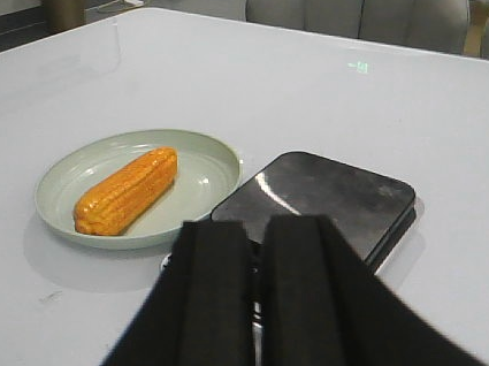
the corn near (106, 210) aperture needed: 44 millimeters
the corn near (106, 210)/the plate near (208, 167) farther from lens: The plate
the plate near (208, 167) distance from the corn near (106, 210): 141 millimeters
